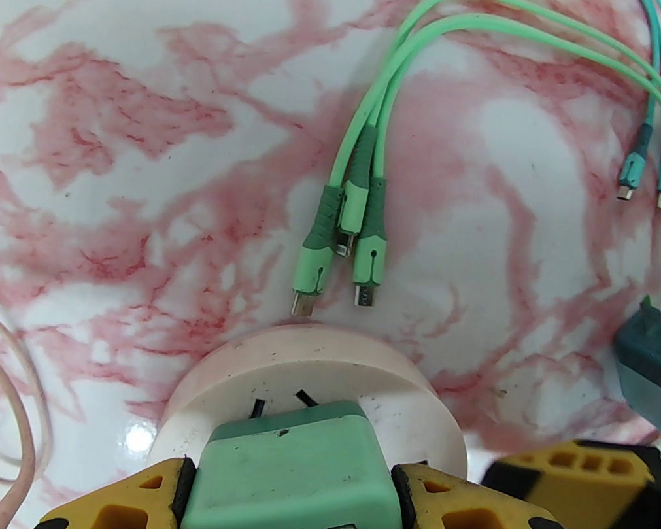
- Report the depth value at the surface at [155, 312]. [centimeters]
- In this image, the depth of the surface at [155, 312] is roughly 13.0 centimeters.
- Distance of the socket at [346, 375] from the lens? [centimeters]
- Seen from the camera, the socket at [346, 375] lies at a depth of 10.8 centimeters.
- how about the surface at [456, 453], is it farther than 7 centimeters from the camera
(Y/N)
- Y
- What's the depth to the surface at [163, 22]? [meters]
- The surface at [163, 22] sits 0.114 meters from the camera.
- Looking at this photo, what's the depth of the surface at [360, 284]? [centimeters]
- The depth of the surface at [360, 284] is 13.3 centimeters.
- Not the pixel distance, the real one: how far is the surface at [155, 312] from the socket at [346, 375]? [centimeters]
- The Euclidean distance from the surface at [155, 312] to the socket at [346, 375] measures 6.3 centimeters.
